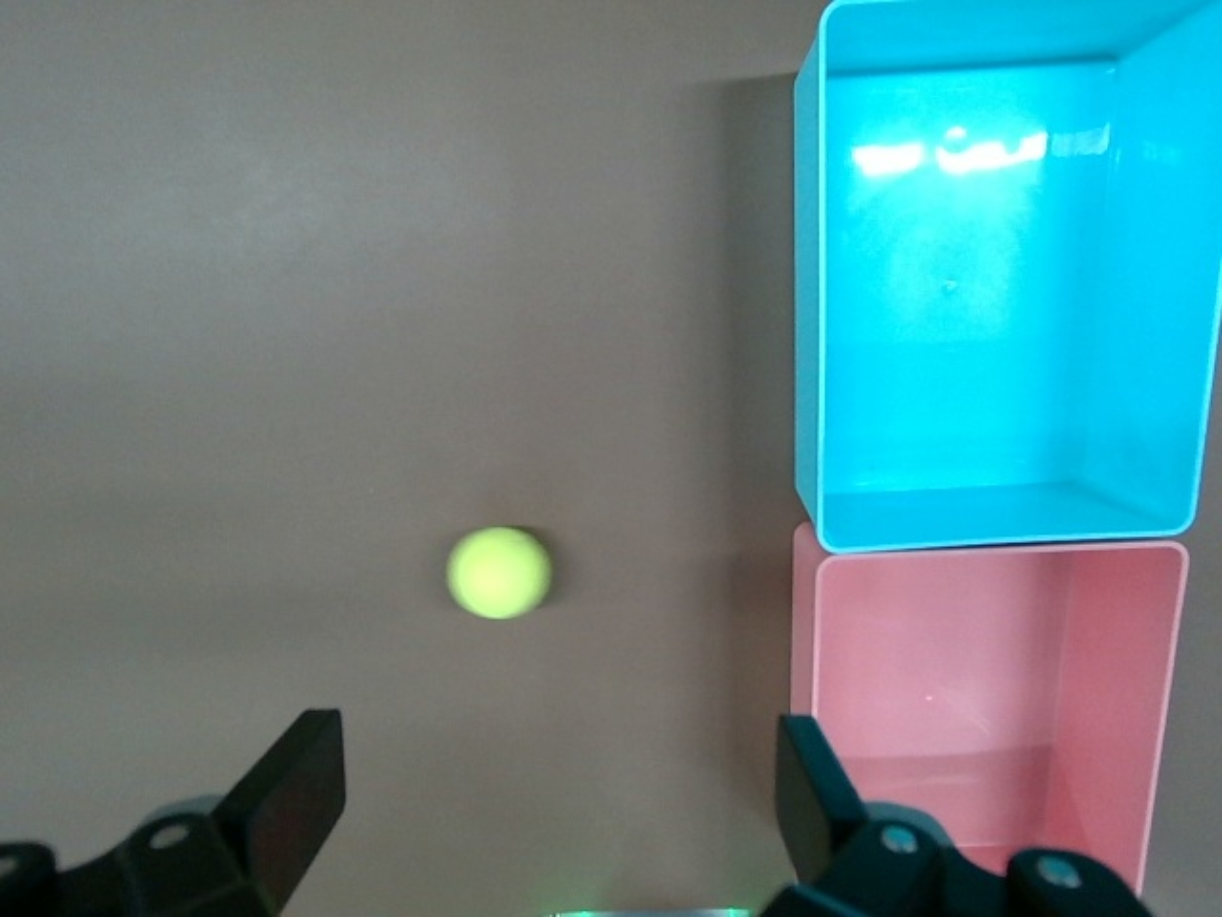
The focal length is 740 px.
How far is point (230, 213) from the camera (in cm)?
51.8
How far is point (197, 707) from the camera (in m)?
0.605
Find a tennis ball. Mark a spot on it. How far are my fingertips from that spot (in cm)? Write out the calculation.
Where the fingertips would meet: pixel (567, 730), depth ≈ 16.4 cm
Tennis ball: pixel (499, 570), depth ≈ 53.0 cm
Ahead = object depth − fingertip depth = 53.0 − 16.4 = 36.6 cm
Right of the fingertips ≈ -7.3 cm
Down from the fingertips ≈ 1.8 cm
Distance = √(ahead² + right² + down²) = √(36.6² + (-7.3)² + 1.8²) = 37.4 cm
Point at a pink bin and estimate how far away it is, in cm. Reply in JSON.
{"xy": [1148, 631], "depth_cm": 50.3}
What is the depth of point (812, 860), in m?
0.121
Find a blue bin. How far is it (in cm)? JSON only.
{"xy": [820, 285], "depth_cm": 43.4}
